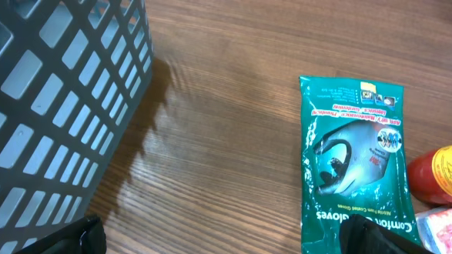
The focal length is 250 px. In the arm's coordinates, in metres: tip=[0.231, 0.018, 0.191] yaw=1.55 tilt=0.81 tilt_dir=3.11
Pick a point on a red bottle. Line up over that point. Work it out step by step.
Red bottle: pixel (440, 170)
Going straight down, the gripper lands at: (222, 230)
Offset right in the picture ≈ 0.229 m
Offset up in the picture ≈ 0.061 m
Picture right, in the arm's axes = (cos(yaw), sin(yaw)) = (cos(1.55), sin(1.55)) = (0.021, 1.000)
Picture up, in the arm's axes = (-sin(yaw), cos(yaw)) = (-1.000, 0.021)
Move = offset right * picture right + offset up * picture up = 0.229 * (0.021, 1.000) + 0.061 * (-1.000, 0.021) = (-0.056, 0.230) m
New position = tip + move = (0.231, 0.018) + (-0.056, 0.230) = (0.175, 0.248) m
Distance to move = sqrt((-0.056)^2 + 0.230^2) = 0.237 m
Already lined up (within 0.02 m)? 0.237 >= 0.02, so no
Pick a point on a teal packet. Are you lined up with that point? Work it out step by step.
Teal packet: pixel (353, 157)
Going straight down, the gripper lands at: (222, 230)
Offset right in the picture ≈ 0.156 m
Offset up in the picture ≈ 0.084 m
Picture right, in the arm's axes = (cos(yaw), sin(yaw)) = (cos(1.55), sin(1.55)) = (0.021, 1.000)
Picture up, in the arm's axes = (-sin(yaw), cos(yaw)) = (-1.000, 0.021)
Move = offset right * picture right + offset up * picture up = 0.156 * (0.021, 1.000) + 0.084 * (-1.000, 0.021) = (-0.081, 0.158) m
New position = tip + move = (0.231, 0.018) + (-0.081, 0.158) = (0.150, 0.176) m
Distance to move = sqrt((-0.081)^2 + 0.158^2) = 0.178 m
Lined up (within 0.02 m)? 0.178 >= 0.02, so no
